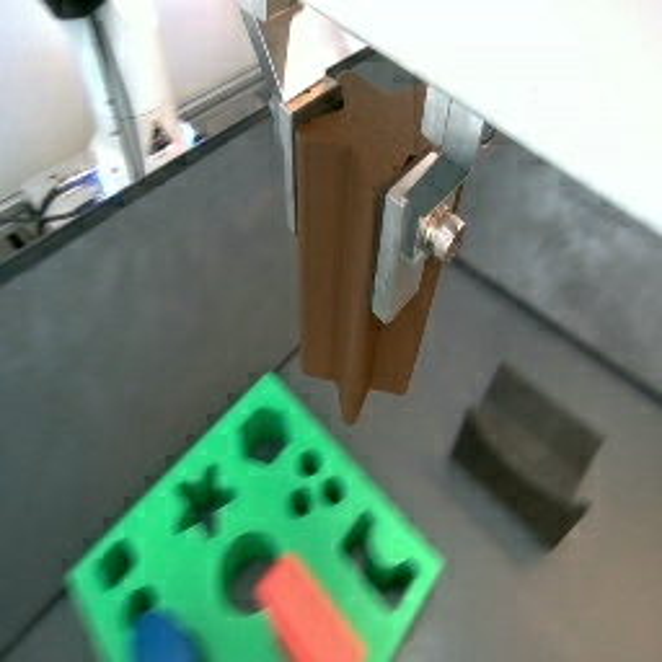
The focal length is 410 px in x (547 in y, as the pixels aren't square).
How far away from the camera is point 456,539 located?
412 mm

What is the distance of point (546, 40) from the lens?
0.07m

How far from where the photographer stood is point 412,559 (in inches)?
13.94

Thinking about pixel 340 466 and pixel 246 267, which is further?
pixel 246 267

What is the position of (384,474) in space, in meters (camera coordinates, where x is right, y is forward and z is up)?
(0.068, 0.449, -0.117)

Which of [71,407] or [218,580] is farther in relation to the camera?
[71,407]

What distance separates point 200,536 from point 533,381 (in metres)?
0.42

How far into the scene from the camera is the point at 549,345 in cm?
54.2

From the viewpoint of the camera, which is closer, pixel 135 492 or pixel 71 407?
pixel 71 407

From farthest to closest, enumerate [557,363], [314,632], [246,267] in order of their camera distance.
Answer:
[557,363], [246,267], [314,632]

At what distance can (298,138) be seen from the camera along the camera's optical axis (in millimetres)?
128

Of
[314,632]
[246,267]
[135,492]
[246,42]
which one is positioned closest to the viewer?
[314,632]

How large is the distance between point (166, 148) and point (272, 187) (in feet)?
0.65

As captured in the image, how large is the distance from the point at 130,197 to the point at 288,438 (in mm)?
259

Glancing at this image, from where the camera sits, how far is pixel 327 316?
0.16 meters

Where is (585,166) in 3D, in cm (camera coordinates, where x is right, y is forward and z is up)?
(4.4, 6.7, 2.1)

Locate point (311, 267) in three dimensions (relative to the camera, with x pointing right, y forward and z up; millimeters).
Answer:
(-4, 151, 18)

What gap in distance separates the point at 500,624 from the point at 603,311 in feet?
1.11

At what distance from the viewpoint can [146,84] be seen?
54.3 cm

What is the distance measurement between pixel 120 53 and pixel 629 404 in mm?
713

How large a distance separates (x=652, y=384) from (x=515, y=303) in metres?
0.17

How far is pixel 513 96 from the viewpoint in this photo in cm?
7.1

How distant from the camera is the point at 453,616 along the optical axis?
37.6 centimetres
